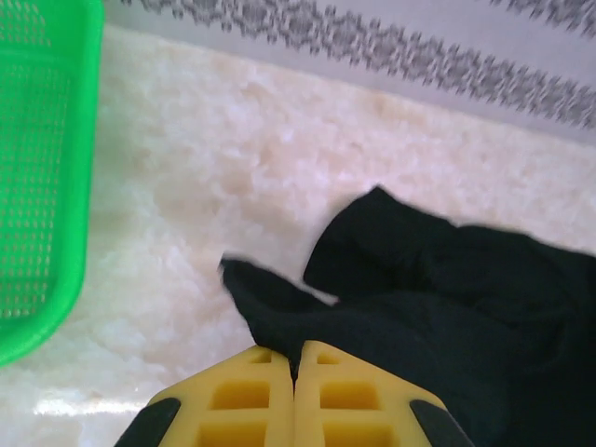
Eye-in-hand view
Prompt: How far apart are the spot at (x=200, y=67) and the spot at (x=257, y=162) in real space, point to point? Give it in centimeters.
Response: 15.4 centimeters

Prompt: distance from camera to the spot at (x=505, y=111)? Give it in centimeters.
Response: 59.6 centimeters

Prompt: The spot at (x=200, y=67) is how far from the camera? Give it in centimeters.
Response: 47.7 centimeters

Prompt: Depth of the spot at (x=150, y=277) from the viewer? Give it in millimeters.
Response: 361 millimeters

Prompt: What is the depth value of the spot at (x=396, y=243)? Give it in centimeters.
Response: 44.6 centimeters

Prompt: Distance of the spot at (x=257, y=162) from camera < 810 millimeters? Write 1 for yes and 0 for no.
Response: 1

